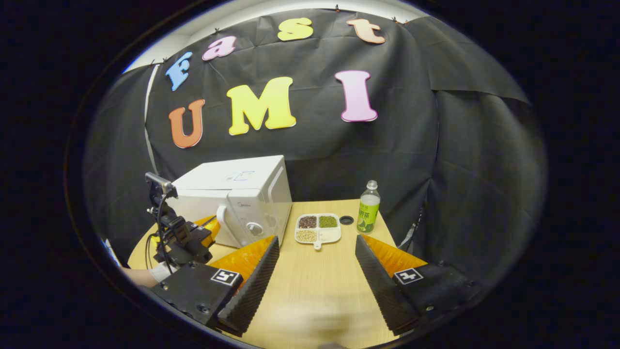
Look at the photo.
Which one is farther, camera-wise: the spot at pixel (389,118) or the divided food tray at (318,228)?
spot at pixel (389,118)

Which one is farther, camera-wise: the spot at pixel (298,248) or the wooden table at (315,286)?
spot at pixel (298,248)

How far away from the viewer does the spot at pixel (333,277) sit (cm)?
33.1

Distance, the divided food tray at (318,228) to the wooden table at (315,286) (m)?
0.246

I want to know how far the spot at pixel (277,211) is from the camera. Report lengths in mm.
459

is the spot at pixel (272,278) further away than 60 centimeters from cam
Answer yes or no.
No.

